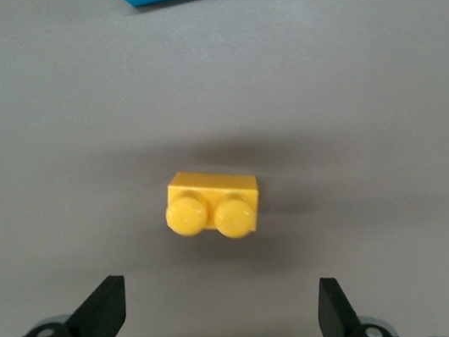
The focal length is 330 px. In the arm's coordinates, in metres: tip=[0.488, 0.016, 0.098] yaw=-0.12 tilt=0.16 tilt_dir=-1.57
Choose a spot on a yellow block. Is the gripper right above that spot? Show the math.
Yellow block: at (204, 201)
Spot straight below the gripper: (226, 232)
Gap right in the picture ≈ -0.015 m
Gap up in the picture ≈ 0.018 m
Picture right, in the arm's axes = (cos(yaw), sin(yaw)) = (cos(-0.12), sin(-0.12)) = (0.993, -0.120)
Picture up, in the arm's axes = (-sin(yaw), cos(yaw)) = (0.120, 0.993)
Move = gap right × picture right + gap up × picture up = -0.015 × (0.993, -0.120) + 0.018 × (0.120, 0.993) = (-0.013, 0.020) m
Goal = tip + move = (0.488, 0.016) + (-0.013, 0.020) = (0.475, 0.036) m
Distance to move = √((-0.013)² + 0.020²) = 0.024 m
Lined up (within 0.02 m)? 0.024 ≥ 0.02, so no
